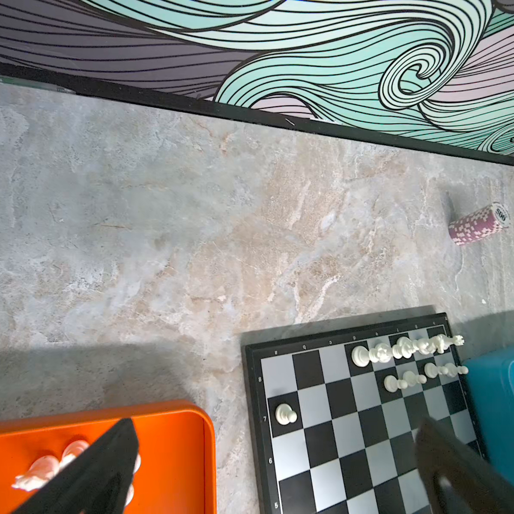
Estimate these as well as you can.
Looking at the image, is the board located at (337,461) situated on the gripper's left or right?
Right.
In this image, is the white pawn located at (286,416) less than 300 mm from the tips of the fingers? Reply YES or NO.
YES.
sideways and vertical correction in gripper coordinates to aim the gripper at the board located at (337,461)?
61 mm to the right, 193 mm down.
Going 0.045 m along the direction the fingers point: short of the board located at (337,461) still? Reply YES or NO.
YES.
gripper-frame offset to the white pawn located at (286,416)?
11 mm to the right, 139 mm down, 111 mm forward.
